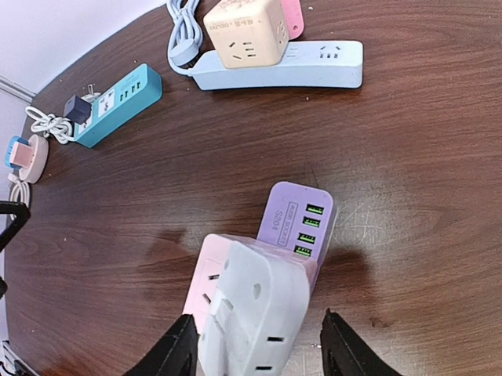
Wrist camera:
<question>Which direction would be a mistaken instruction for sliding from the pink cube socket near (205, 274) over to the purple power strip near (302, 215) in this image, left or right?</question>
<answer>left</answer>
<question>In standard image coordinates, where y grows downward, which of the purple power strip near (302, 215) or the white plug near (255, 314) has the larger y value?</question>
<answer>the white plug</answer>
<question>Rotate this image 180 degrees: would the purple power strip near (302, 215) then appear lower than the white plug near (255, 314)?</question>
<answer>yes</answer>
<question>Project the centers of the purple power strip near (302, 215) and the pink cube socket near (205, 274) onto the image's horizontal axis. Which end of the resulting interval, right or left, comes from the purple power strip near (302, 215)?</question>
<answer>right</answer>
